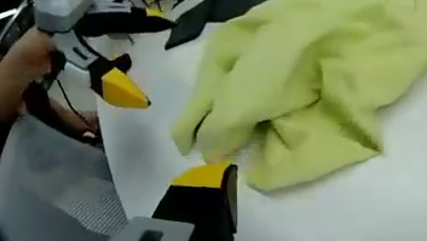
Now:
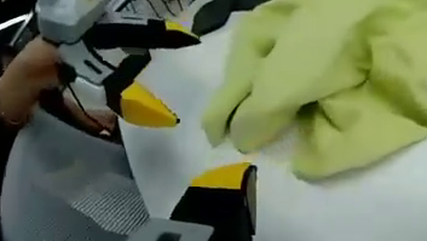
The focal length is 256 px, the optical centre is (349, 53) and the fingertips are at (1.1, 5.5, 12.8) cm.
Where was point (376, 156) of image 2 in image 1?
[322, 173]
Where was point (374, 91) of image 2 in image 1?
[324, 111]
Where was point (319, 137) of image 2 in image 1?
[271, 154]
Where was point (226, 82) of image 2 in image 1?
[194, 94]
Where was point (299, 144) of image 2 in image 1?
[255, 159]
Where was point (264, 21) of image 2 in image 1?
[231, 37]
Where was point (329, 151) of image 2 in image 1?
[279, 167]
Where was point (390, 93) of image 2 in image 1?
[337, 115]
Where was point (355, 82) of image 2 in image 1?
[306, 102]
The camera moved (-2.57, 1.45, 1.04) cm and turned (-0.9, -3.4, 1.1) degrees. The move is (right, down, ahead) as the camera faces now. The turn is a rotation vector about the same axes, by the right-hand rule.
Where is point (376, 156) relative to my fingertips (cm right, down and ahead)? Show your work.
Same point in image 1: (322, 173)
Lens distortion: too large to triangulate
Depth by eye ≈ 15.5 cm
Right of the camera ≈ 1.8 cm
Down from the camera ≈ 6.7 cm
Offset = (right, down, depth) − fingertips = (1.8, 6.7, 15.5) − (1.1, 5.5, 12.8) = (0.7, 1.2, 2.7) cm
Between the fingers? no
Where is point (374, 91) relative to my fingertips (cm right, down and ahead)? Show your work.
Same point in image 1: (324, 111)
Lens distortion: small
Corrected for the turn = (324, 111) rotated by (0.9, 3.4, -1.1) degrees = (340, 107)
Shift in x = 340 − 374 = -34 px
Pixels from centre = 340 − 349 = -9 px
Depth = (focal length × move right − pixels from centre × move ahead) ÷ shift = (256 × (-2.57) − (-9) × 1.04) ÷ (-34) = (-657.92 − (-9.36)) ÷ (-34) = -648.56 ÷ (-34) = 19.1 cm
Right of the camera = (x − centre x) × depth ÷ focal length = (374 − 349) × 19.1 ÷ 256 = 1.9 cm
Down from the camera = (y − centre y) × depth ÷ focal length = (91 − 53) × 19.1 ÷ 256 = 2.8 cm
Offset = (right, down, depth) − fingertips = (1.9, 2.8, 19.1) − (1.1, 5.5, 12.8) = (0.8, -2.7, 6.3) cm
Between the fingers? no
